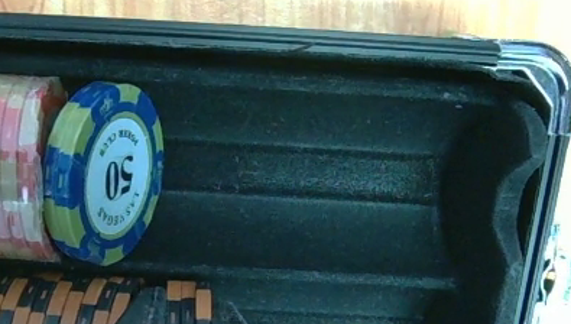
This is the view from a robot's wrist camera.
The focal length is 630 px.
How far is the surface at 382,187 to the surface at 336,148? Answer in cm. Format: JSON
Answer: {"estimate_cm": 1.6}
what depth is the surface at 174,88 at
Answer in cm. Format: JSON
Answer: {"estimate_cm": 14.7}
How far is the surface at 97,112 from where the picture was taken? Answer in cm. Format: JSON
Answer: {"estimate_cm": 12.2}
